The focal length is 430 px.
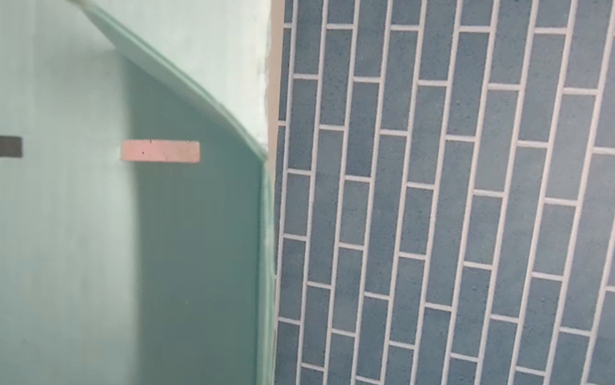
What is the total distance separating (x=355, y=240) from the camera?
631 mm

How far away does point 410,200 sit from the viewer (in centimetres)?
60.6

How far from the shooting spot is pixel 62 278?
0.127 metres

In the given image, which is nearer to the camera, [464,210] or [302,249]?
[464,210]

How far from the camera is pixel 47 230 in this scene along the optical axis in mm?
124

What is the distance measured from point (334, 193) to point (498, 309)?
25.5cm

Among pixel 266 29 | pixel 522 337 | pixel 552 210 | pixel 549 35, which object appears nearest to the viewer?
pixel 266 29

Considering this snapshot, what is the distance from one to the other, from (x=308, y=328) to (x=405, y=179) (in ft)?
0.835

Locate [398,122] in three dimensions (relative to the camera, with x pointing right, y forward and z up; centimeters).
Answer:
(11.6, 58.9, 8.7)

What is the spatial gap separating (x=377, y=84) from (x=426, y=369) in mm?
379

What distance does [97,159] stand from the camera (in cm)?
12.2

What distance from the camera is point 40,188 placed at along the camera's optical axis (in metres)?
0.121

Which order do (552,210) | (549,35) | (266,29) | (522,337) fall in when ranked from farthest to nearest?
(522,337) → (552,210) → (549,35) → (266,29)

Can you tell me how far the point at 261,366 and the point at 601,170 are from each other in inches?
23.29

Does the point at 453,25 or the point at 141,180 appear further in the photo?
the point at 453,25

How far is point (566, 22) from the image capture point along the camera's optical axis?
0.535 meters

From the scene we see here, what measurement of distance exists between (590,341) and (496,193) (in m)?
0.210

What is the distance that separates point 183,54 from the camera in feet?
0.368

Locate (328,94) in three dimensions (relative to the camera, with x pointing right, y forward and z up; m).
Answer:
(0.026, 0.596, 0.125)

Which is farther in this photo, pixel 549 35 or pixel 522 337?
pixel 522 337

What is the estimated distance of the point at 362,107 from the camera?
59.3 cm

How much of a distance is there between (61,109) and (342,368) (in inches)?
24.72

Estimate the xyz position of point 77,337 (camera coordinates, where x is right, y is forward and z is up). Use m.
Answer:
(-0.073, 0.130, -0.043)
